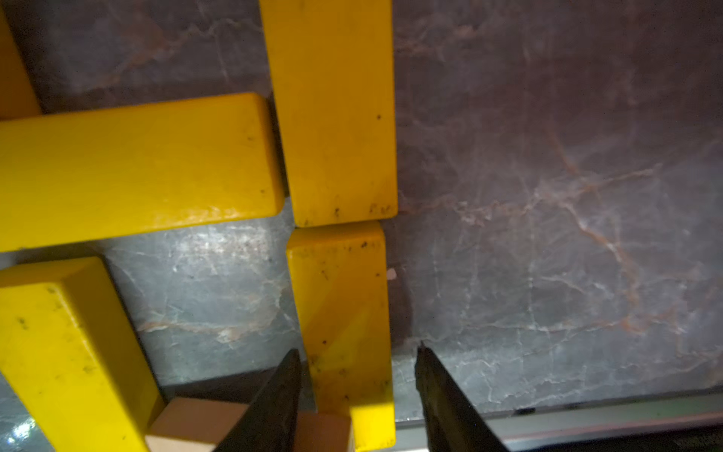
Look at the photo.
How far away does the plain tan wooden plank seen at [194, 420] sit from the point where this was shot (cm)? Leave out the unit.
9.6
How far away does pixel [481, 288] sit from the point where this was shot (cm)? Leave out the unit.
10.2
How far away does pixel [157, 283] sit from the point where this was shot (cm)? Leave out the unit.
8.9
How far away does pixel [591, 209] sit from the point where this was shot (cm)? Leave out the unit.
9.6
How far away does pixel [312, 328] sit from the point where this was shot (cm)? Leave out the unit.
8.3
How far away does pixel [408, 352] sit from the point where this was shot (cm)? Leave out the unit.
10.9
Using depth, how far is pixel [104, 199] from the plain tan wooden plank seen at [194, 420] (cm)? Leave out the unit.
8.2
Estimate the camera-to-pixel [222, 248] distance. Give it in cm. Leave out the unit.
8.7
